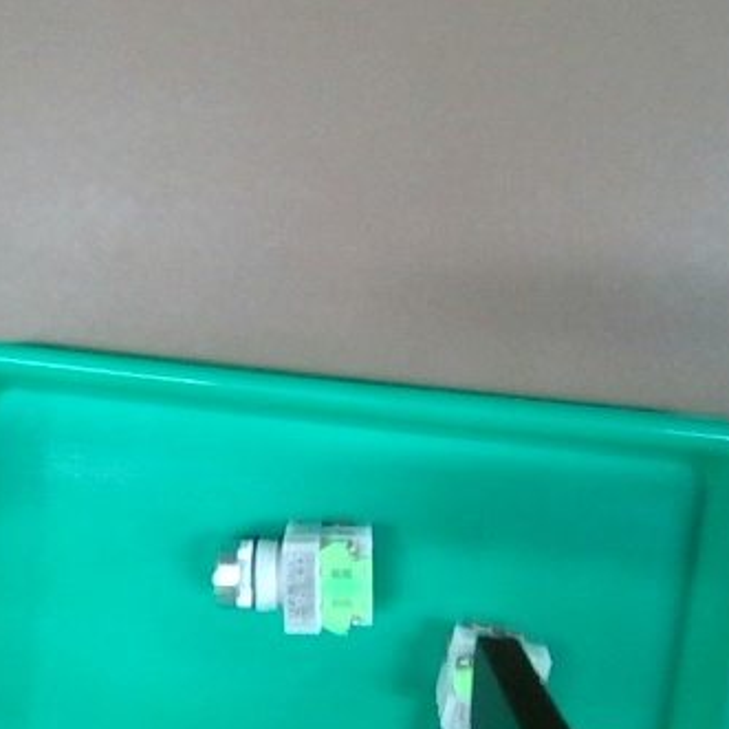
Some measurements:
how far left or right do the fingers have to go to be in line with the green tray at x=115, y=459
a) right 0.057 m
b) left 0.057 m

b) left 0.057 m

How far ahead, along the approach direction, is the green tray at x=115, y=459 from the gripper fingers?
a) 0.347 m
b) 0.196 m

b) 0.196 m

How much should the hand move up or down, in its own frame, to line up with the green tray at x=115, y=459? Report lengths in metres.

Up 0.003 m.

